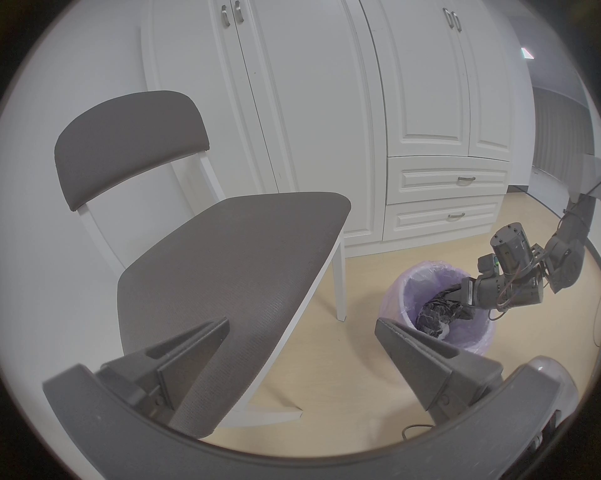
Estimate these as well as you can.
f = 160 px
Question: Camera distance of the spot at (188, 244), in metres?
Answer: Roughly 0.232 m.

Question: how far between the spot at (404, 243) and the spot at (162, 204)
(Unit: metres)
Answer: Roughly 1.195 m.

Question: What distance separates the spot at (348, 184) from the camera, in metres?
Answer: Roughly 0.550 m.

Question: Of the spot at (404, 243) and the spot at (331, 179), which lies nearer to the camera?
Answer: The spot at (331, 179).

